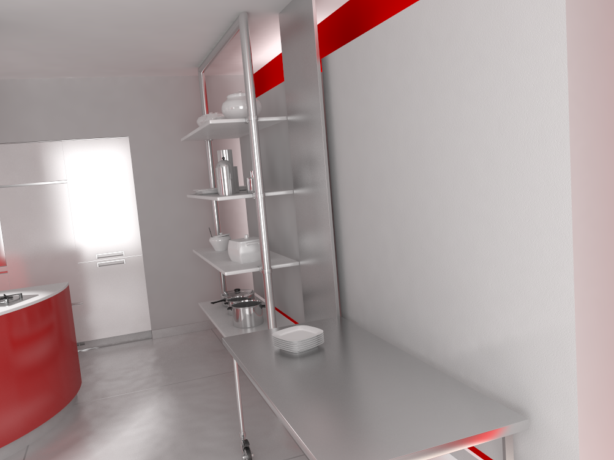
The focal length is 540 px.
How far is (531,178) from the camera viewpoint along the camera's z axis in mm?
1722

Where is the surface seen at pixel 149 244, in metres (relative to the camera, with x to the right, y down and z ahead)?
(-1.57, 0.14, 5.43)

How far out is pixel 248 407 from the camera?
3677mm

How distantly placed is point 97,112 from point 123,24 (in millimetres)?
1844

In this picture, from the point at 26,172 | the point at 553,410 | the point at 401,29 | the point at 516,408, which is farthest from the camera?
the point at 26,172

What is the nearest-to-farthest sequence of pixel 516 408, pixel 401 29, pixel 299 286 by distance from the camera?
pixel 516 408 → pixel 401 29 → pixel 299 286

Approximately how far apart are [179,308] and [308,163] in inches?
112

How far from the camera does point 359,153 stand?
285cm

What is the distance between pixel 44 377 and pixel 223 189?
170 cm

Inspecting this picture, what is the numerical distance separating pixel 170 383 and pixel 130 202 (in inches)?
76.9

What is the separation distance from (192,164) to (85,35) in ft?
6.38

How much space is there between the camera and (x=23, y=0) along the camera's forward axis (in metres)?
2.95

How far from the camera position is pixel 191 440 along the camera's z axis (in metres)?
3.28

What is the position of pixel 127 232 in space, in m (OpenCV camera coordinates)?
(-1.77, 0.03, 5.34)

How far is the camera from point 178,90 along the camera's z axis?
5.41 meters

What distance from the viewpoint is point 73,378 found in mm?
3899

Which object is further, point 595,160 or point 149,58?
point 149,58

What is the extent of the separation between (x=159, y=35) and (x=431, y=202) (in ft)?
8.48

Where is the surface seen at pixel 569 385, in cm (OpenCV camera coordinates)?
(81, 48, 167)

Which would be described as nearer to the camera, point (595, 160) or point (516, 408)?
point (595, 160)

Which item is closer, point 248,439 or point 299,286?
point 248,439

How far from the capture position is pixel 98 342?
5374 millimetres

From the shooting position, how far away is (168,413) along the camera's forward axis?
12.1 ft
